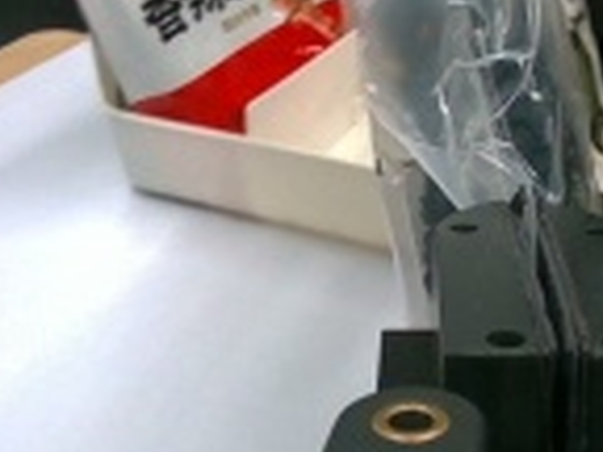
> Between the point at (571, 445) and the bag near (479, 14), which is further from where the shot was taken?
the bag near (479, 14)
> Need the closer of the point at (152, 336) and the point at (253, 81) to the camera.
the point at (152, 336)
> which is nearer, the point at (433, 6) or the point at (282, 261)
the point at (433, 6)
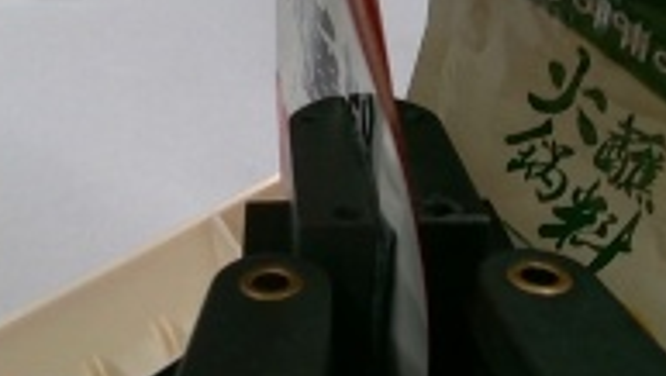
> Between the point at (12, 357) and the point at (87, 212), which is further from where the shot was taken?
the point at (87, 212)
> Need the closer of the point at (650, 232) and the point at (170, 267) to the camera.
the point at (650, 232)
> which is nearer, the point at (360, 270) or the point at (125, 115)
the point at (360, 270)
